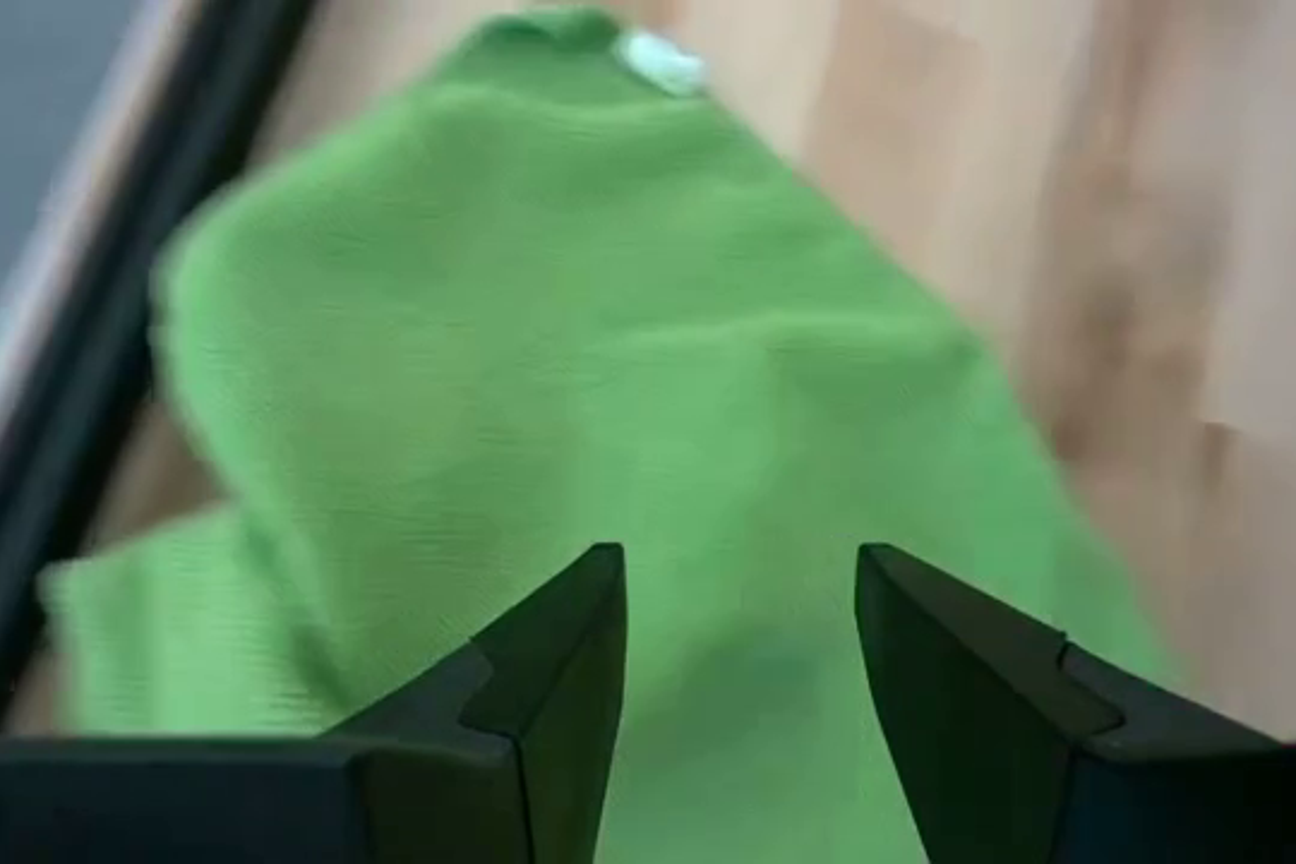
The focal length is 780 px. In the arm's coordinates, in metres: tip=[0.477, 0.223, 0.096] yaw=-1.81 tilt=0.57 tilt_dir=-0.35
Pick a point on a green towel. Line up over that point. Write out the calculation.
Green towel: at (541, 337)
Going straight down, the gripper lands at: (705, 587)
Gap right in the picture ≈ -0.039 m
Gap up in the picture ≈ 0.064 m
Picture right, in the arm's axes = (cos(yaw), sin(yaw)) = (cos(-1.81), sin(-1.81)) = (-0.237, -0.972)
Picture up, in the arm's axes = (-sin(yaw), cos(yaw)) = (0.972, -0.237)
Move = gap right · picture right + gap up · picture up = -0.039 · (-0.237, -0.972) + 0.064 · (0.972, -0.237) = (0.071, 0.023) m
New position = tip + move = (0.477, 0.223) + (0.071, 0.023) = (0.548, 0.246) m
Length of the move = √(0.071² + 0.023²) = 0.075 m
Already lined up (within 0.02 m)? 0.075 ≥ 0.02, so no
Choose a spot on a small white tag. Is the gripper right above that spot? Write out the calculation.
Small white tag: at (663, 63)
Going straight down, the gripper lands at: (705, 587)
Gap right in the picture ≈ -0.007 m
Gap up in the picture ≈ 0.144 m
Picture right, in the arm's axes = (cos(yaw), sin(yaw)) = (cos(-1.81), sin(-1.81)) = (-0.237, -0.972)
Picture up, in the arm's axes = (-sin(yaw), cos(yaw)) = (0.972, -0.237)
Move = gap right · picture right + gap up · picture up = -0.007 · (-0.237, -0.972) + 0.144 · (0.972, -0.237) = (0.142, -0.027) m
New position = tip + move = (0.477, 0.223) + (0.142, -0.027) = (0.619, 0.196) m
Length of the move = √(0.142² + (-0.027)²) = 0.145 m
Lined up (within 0.02 m)? 0.145 ≥ 0.02, so no
